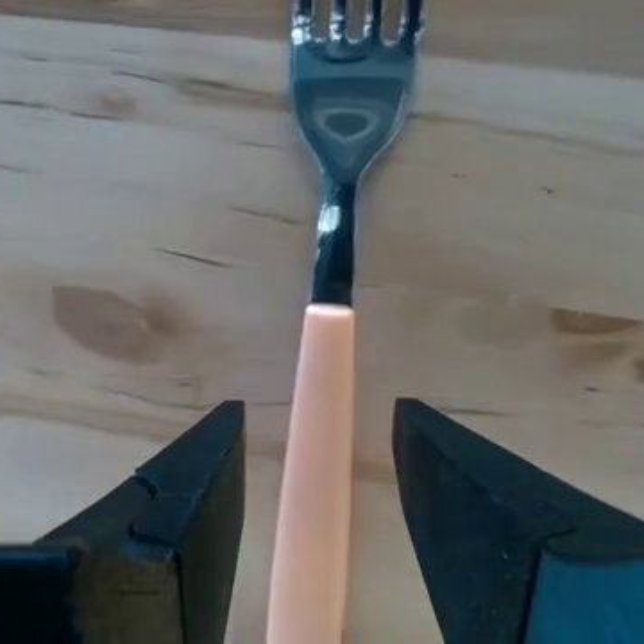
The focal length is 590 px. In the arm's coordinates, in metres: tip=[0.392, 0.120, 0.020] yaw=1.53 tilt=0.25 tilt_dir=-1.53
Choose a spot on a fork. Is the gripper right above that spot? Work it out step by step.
Fork: pixel (319, 412)
Going straight down, the gripper lands at: (343, 367)
Gap right in the image: about -0.005 m
Gap up in the image: about -0.011 m
Image right, in the arm's axes = (cos(yaw), sin(yaw)) = (cos(1.53), sin(1.53)) = (0.041, 0.999)
Image up, in the arm's axes = (-sin(yaw), cos(yaw)) = (-0.999, 0.041)
Move = gap right * image right + gap up * image up = -0.005 * (0.041, 0.999) + (-0.011) * (-0.999, 0.041) = (0.011, -0.005) m
Goal = tip + move = (0.392, 0.120) + (0.011, -0.005) = (0.403, 0.115) m
Distance to move = sqrt(0.011^2 + (-0.005)^2) = 0.012 m
Lined up (within 0.02 m)? 0.012 < 0.02, so yes
